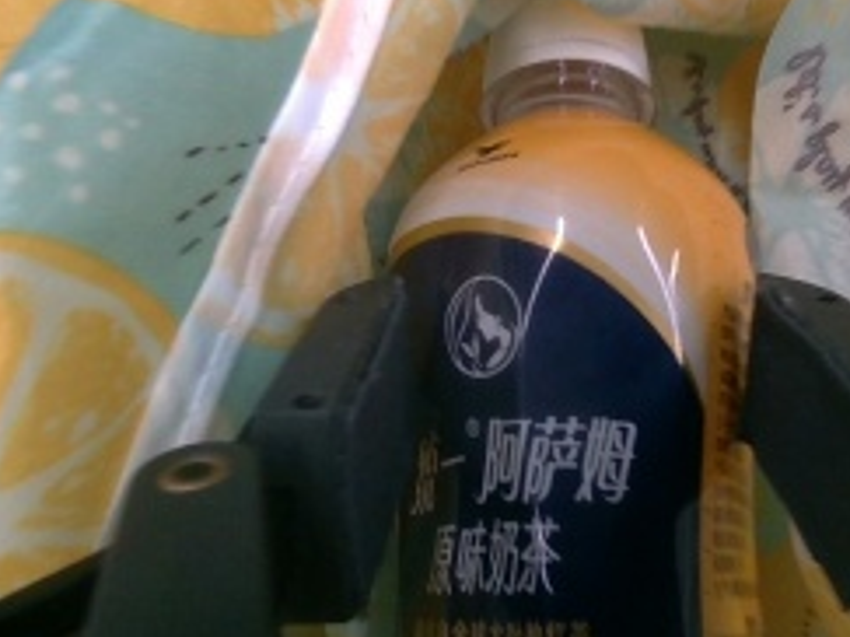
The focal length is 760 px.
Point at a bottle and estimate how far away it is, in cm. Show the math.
Pixel: (571, 264)
Opposite edges: (425, 353), (744, 350)
Apparent size = sqrt((744 - 425)^2 + (353 - 350)^2) = 319 px
Physical size ≈ 4.0 cm
Distance = focal length * physical size / apparent size = 760 * 4.0 / 319 = 9.5 cm
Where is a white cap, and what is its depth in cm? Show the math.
Pixel: (554, 29)
Opposite edges: (494, 40), (640, 37)
Apparent size = sqrt((640 - 494)^2 + (40 - 37)^2) = 146 px
Physical size ≈ 2.7 cm
Distance = focal length * physical size / apparent size = 760 * 2.7 / 146 = 14.1 cm
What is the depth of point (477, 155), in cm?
10.3
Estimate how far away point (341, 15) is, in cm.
10.8
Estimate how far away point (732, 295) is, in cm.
9.8
